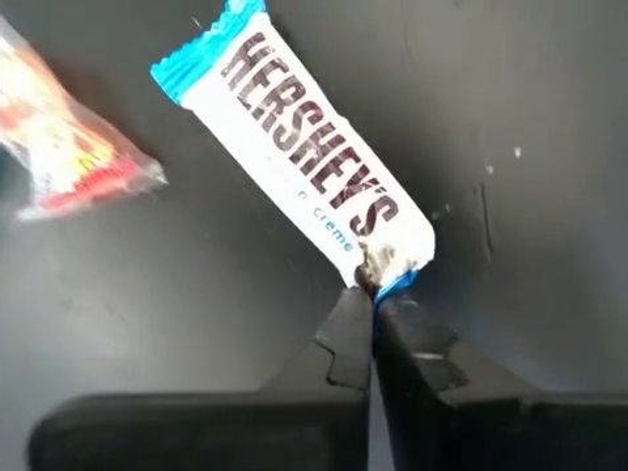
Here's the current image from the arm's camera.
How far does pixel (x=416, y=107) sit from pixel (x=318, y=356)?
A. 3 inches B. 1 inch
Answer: A
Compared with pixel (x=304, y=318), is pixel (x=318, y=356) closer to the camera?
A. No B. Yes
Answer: B
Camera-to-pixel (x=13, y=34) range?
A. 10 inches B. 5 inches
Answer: B
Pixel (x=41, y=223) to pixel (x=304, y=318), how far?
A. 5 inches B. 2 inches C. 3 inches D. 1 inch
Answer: C
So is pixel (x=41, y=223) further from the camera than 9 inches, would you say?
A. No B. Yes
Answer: A
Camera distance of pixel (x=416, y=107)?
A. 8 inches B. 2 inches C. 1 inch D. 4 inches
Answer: D
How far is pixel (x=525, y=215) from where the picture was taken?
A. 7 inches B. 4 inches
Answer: B
